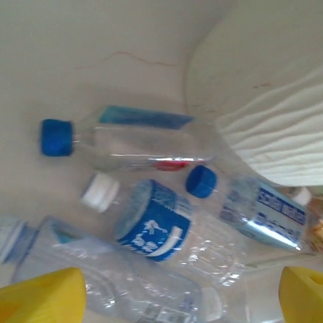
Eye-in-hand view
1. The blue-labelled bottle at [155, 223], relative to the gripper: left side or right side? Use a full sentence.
To center on the blue-labelled bottle at [155, 223], the arm must translate left.
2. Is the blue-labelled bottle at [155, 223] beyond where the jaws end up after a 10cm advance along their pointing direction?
Yes.
